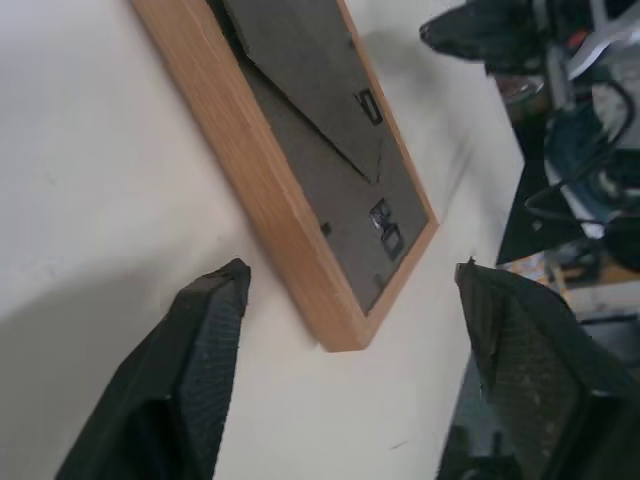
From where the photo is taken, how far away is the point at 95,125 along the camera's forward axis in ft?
0.367

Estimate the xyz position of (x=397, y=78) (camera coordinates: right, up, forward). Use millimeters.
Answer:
(59, 125, 300)

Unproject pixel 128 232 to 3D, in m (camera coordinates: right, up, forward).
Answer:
(-0.055, 0.003, 0.112)

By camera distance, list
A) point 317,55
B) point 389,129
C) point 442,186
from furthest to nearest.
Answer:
point 442,186
point 389,129
point 317,55

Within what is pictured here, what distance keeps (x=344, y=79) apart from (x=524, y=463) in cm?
17.2

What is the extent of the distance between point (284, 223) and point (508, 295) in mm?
80

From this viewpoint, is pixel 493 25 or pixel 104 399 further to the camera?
pixel 493 25

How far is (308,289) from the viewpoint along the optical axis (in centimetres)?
14.9

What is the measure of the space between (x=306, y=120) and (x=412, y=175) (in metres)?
0.105

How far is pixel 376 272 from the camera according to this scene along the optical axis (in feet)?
0.570

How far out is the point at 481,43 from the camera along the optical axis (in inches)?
8.74

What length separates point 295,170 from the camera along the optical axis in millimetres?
140

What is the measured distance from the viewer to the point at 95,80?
0.115 m

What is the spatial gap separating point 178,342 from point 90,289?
5.0 centimetres

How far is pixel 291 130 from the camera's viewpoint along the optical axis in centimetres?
14.4

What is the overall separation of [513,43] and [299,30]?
0.459ft

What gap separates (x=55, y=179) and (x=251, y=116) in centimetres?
5.9

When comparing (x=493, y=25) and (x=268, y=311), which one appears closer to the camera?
(x=268, y=311)

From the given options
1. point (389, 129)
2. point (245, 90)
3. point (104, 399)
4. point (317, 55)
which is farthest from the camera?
point (389, 129)

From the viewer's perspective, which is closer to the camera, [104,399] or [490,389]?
[104,399]

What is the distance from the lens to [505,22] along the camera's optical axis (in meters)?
0.223

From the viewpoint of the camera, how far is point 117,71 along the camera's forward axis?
120 mm

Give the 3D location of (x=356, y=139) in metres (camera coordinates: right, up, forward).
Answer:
(0.017, 0.048, 0.187)
